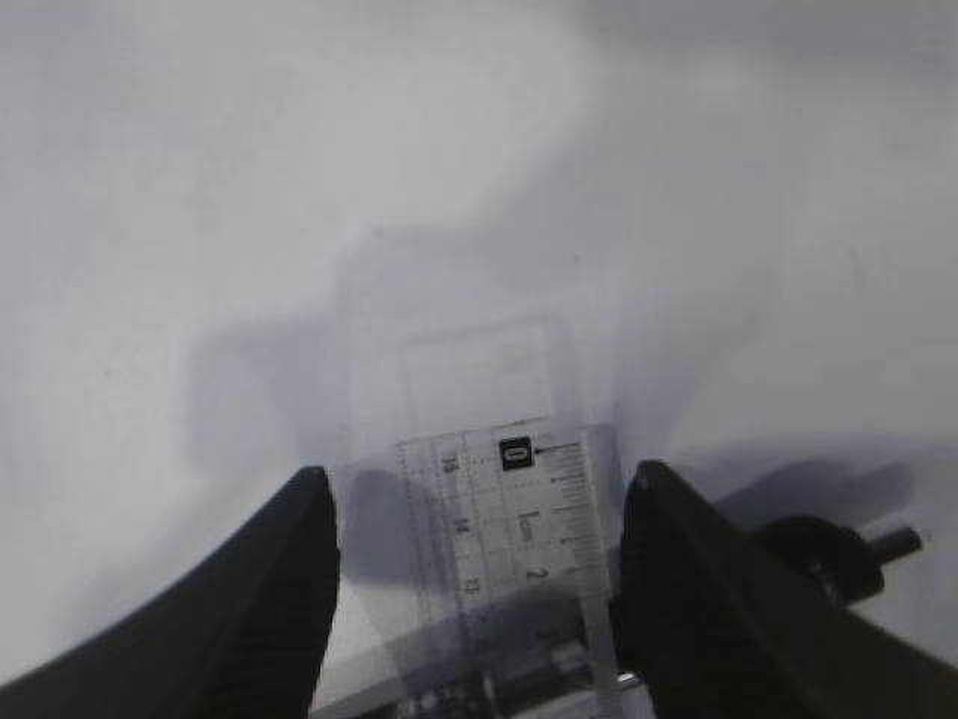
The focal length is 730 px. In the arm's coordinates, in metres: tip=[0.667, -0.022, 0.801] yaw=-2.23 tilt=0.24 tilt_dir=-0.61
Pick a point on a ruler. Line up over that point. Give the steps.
Ruler: pixel (509, 525)
Where the gripper would land: (474, 466)
Offset right in the image ≈ 0.007 m
Offset up in the image ≈ -0.010 m
Image right, in the arm's axes = (cos(yaw), sin(yaw)) = (cos(-2.23), sin(-2.23)) = (-0.612, -0.790)
Image up, in the arm's axes = (-sin(yaw), cos(yaw)) = (0.790, -0.612)
Move = offset right × image right + offset up × image up = 0.007 × (-0.612, -0.790) + (-0.010) × (0.790, -0.612) = (-0.012, 0.001) m
Goal = tip + move = (0.667, -0.022) + (-0.012, 0.001) = (0.655, -0.021) m
Distance to move = √((-0.012)² + 0.001²) = 0.012 m
Lined up to begin with (within 0.02 m)? 0.012 < 0.02, so yes
